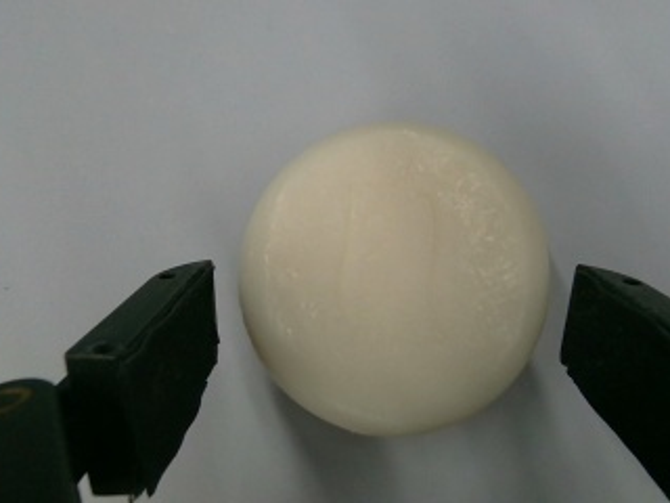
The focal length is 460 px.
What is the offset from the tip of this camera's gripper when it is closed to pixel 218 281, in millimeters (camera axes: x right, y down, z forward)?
(-44, 2, 15)

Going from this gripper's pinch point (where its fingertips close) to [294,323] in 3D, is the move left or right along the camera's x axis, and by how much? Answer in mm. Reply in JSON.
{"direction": "left", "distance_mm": 19}

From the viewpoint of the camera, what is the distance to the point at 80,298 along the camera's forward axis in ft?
0.425

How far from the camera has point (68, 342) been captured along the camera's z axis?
0.422 ft

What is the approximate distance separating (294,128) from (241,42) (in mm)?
31

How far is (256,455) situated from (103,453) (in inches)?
2.52

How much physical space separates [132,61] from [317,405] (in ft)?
0.372

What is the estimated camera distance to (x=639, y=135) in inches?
4.83

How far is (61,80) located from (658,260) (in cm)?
17.7

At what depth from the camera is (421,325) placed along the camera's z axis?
89 millimetres

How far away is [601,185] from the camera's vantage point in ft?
0.400

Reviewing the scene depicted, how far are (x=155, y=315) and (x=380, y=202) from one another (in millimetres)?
47

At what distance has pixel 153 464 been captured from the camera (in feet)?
0.224

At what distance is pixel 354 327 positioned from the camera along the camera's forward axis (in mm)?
91

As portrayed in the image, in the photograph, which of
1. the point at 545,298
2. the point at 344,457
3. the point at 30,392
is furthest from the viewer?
the point at 344,457

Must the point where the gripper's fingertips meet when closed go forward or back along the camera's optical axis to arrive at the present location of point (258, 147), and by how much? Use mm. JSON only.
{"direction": "forward", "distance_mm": 18}

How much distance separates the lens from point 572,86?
12.5 cm

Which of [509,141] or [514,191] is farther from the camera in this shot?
[509,141]

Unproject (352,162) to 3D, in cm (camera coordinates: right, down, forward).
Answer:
(0.4, -1.9, 9.5)

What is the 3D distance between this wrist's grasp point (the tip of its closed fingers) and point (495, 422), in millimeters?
49

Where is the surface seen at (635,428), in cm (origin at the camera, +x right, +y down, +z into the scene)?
(4.9, 2.9, 7.3)

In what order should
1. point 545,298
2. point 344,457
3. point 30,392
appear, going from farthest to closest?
point 344,457 → point 545,298 → point 30,392

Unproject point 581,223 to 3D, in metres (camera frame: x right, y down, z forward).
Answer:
(0.067, -0.008, 0.121)

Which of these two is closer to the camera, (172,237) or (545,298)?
(545,298)

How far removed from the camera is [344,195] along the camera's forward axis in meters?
0.094

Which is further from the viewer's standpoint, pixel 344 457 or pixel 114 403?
pixel 344 457

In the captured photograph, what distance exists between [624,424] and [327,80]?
109 millimetres
